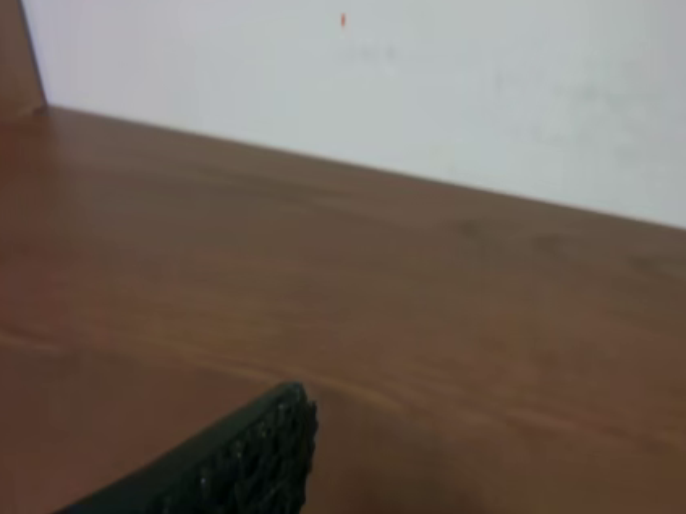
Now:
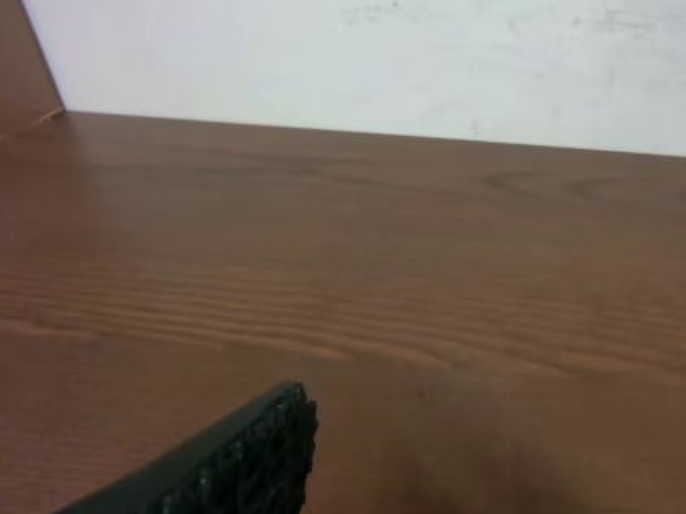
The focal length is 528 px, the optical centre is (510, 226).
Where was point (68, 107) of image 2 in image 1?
[51, 102]
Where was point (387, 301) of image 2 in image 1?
[353, 340]
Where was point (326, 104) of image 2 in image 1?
[311, 131]
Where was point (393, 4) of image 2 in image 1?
[390, 49]
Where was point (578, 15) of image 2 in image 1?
[560, 82]
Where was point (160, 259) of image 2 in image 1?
[135, 275]
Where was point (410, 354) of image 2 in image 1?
[370, 395]
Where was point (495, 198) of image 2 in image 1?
[464, 244]
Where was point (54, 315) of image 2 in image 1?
[24, 324]
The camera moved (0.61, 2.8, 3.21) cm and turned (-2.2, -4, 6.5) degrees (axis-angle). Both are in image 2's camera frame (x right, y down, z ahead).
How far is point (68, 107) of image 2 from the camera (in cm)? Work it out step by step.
Same point in image 1: (51, 102)
Lens distortion: too large to triangulate
Depth ≈ 59.5 cm
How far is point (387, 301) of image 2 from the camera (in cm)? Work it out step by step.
Same point in image 1: (353, 340)
Lens distortion: small
Without the rotation = (353, 340) rotated by (2.2, 4, -6.5) degrees = (406, 332)
Shift in y = 332 - 301 = 31 px
Pixels from centre = 332 - 226 = 106 px
Depth = (focal length × move down - pixels from centre × move ahead) / shift = (528 × 2.8 - 106 × 3.21) / 31 = (1478.4 - 340.26) / 31 = 1138.14 / 31 = 36.7 cm
